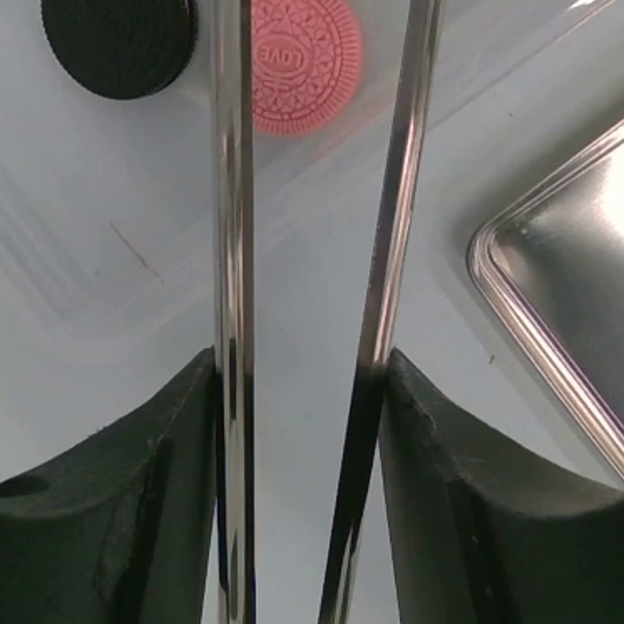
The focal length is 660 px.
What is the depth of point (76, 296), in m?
0.241
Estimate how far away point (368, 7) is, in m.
0.176
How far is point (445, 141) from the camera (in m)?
0.182
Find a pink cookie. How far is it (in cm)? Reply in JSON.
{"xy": [308, 34], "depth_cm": 17.6}
